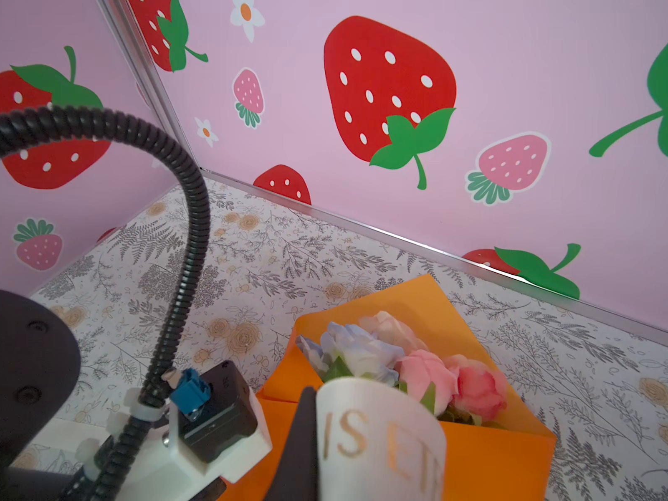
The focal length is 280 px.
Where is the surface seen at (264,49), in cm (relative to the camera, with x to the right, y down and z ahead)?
(-10.5, -28.0, 40.4)

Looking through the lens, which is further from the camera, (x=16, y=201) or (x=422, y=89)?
(x=16, y=201)

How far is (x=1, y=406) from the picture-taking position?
81mm

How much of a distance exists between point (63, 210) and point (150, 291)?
25.9 centimetres

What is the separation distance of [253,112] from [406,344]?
1.429 ft

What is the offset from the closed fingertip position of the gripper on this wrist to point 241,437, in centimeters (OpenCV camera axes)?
(-4.0, 3.9, 4.5)

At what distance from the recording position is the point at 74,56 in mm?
443

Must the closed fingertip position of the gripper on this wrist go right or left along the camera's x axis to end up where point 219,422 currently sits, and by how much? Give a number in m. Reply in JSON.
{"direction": "left", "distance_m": 0.048}

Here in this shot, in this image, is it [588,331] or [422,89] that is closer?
[422,89]

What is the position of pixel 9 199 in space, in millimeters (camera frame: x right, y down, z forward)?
(-534, -78, 427)

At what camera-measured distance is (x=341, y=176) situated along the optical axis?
19.04 inches

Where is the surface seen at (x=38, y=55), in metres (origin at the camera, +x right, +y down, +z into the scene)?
(-0.467, -0.288, 0.406)

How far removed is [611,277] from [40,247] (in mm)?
888

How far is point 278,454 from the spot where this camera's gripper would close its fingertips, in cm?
21.4

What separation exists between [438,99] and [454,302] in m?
0.24

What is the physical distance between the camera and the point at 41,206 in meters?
0.47

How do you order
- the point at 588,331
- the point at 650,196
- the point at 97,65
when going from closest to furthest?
the point at 650,196 → the point at 588,331 → the point at 97,65

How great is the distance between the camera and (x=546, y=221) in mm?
366

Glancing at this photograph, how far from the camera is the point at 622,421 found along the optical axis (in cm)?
30.4

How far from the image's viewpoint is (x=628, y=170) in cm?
29.6

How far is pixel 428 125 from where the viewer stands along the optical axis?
36.2 cm

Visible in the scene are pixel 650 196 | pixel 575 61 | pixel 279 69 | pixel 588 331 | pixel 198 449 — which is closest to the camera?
pixel 198 449

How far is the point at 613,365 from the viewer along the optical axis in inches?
13.30

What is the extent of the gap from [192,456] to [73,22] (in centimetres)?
64.8

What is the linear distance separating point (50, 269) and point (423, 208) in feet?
2.27

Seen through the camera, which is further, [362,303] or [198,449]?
[362,303]

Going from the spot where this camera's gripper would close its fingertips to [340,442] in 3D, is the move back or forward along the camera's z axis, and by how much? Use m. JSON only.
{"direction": "back", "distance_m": 0.028}
